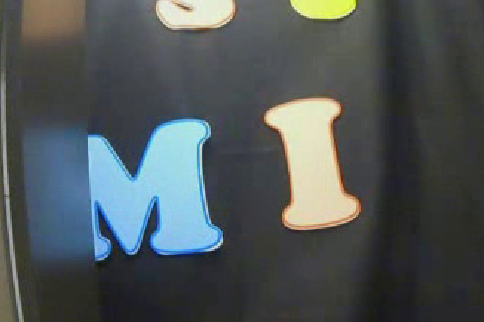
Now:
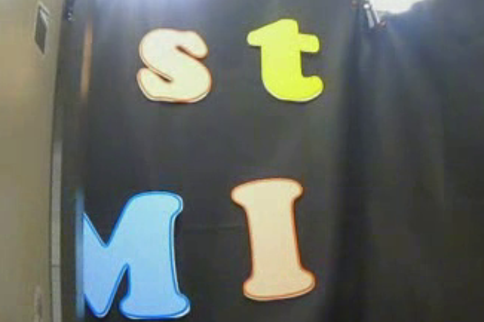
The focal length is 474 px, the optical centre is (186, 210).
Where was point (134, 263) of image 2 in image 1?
[163, 195]
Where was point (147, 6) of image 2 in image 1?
out of view
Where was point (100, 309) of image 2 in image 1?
[130, 246]
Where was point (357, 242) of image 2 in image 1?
[406, 162]
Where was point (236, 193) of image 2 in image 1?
[269, 116]
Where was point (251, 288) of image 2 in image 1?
[290, 217]
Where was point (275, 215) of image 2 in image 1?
[312, 137]
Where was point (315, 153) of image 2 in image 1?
[353, 71]
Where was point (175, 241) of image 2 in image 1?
[205, 169]
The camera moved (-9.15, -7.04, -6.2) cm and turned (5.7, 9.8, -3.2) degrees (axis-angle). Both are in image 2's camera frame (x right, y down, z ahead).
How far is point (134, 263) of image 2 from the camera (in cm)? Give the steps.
In image 1: (163, 195)
Lens distortion: too large to triangulate
Depth ≈ 92.7 cm
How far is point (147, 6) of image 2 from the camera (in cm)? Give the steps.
In image 1: out of view, so can't triangulate
Depth ≈ 107.5 cm
